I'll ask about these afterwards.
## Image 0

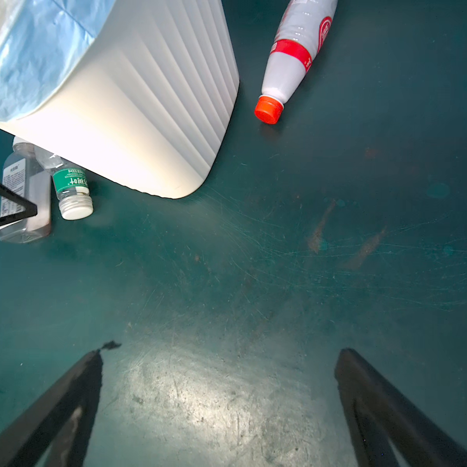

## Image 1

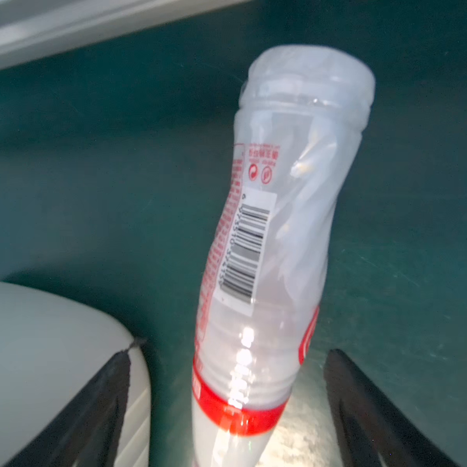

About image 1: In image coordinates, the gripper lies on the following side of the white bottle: left.
